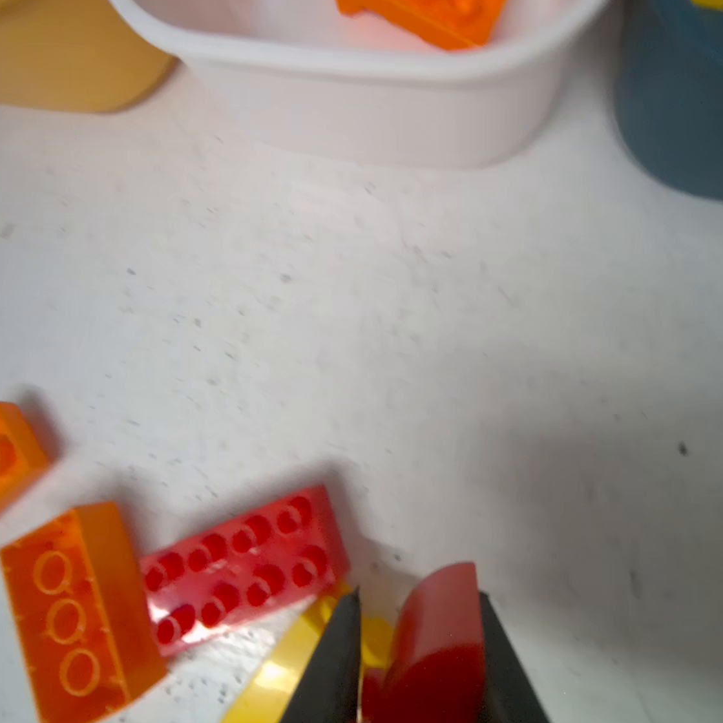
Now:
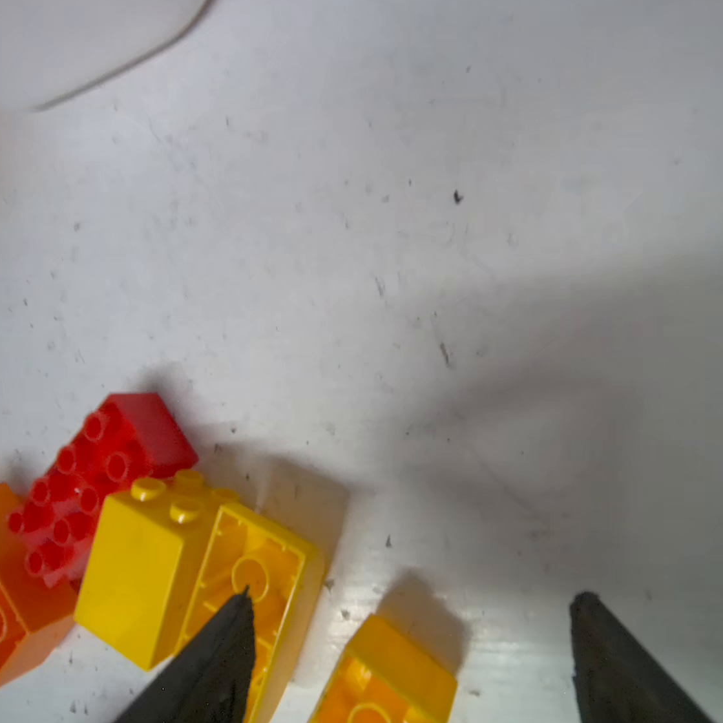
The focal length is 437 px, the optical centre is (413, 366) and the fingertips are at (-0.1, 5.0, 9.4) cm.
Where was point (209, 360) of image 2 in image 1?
[391, 478]
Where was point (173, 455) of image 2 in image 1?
[341, 569]
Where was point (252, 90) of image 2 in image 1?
[516, 253]
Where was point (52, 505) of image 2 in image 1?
[204, 575]
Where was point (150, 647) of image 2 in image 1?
out of view
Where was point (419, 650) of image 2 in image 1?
out of view
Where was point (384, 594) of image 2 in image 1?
out of view
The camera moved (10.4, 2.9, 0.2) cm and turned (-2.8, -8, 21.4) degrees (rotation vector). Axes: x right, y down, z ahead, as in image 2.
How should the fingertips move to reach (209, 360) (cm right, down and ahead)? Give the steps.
In image 1: (391, 478)
Lens distortion: small
With the camera's turn undone = (391, 478) rotated by (2.8, 8, -21.4) degrees = (489, 446)
Shift in x = 489 - 209 = 280 px
Pixels from centre = 489 - 413 = 76 px
Depth = (focal length · move right - pixels from centre · move ahead) / shift = (437 · 10.4 - 76 · 0.2) / 280 = (4544.8 - 15.2) / 280 = 4529.6 / 280 = 16.2 cm
Right of the camera = (x - centre x) · depth / focal length = (209 - 413) · 16.2 / 437 = -7.6 cm
Down from the camera = (y - centre y) · depth / focal length = (360 - 366) · 16.2 / 437 = -0.2 cm
From the fingertips = (right, down, depth) - fingertips = (-7.6, -0.2, 16.2) - (-0.1, 5.0, 9.4) = (-7.5, -5.2, 6.8) cm
Between the fingers? no
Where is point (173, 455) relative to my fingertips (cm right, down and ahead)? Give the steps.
In image 1: (341, 569)
Lens distortion: small
With the camera's turn undone = (341, 569) rotated by (2.8, 8, -21.4) degrees = (475, 545)
Shift in x = 475 - 173 = 302 px
Pixels from centre = 475 - 413 = 62 px
Depth = (focal length · move right - pixels from centre · move ahead) / shift = (437 · 10.4 - 62 · 0.2) / 302 = (4544.8 - 12.4) / 302 = 4532.4 / 302 = 15.0 cm
Right of the camera ≈ -8.3 cm
Down from the camera ≈ 2.9 cm
From the fingertips = (right, down, depth) - fingertips = (-8.3, 2.9, 15.0) - (-0.1, 5.0, 9.4) = (-8.2, -2.1, 5.6) cm
Between the fingers? no
